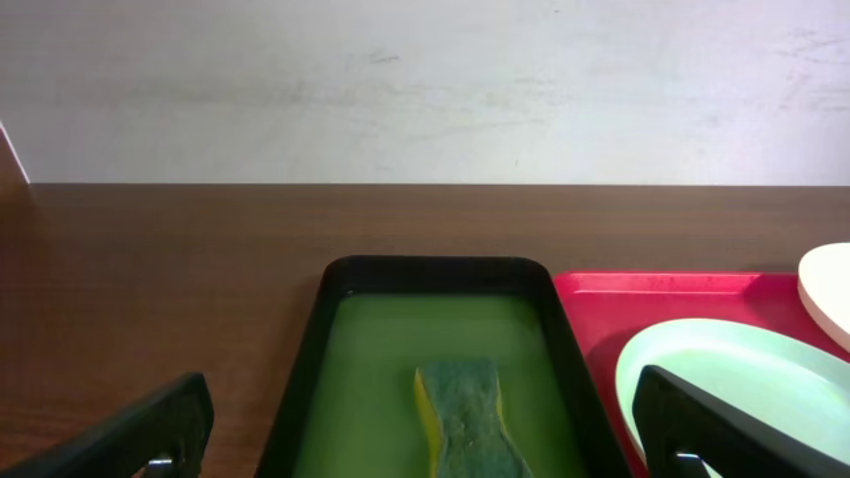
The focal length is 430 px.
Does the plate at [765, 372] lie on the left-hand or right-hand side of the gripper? Right
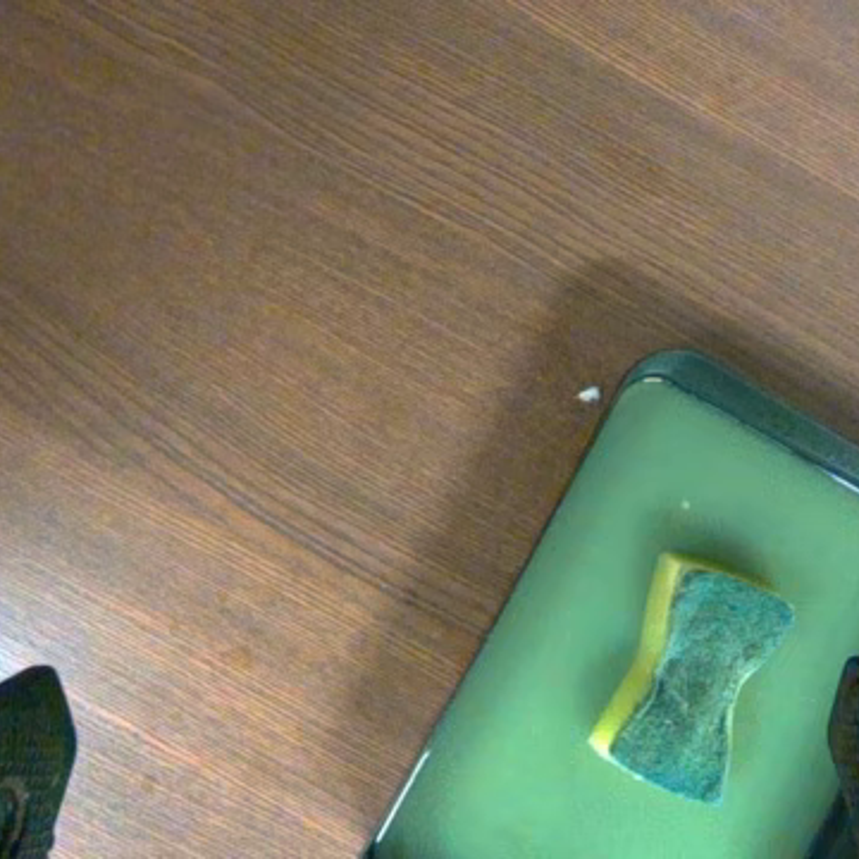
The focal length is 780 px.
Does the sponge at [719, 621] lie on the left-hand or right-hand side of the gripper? Right
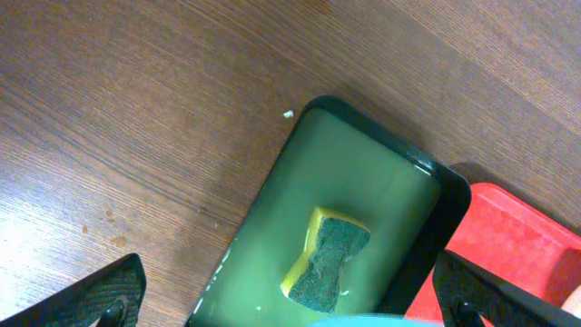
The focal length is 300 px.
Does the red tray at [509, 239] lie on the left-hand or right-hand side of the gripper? Right
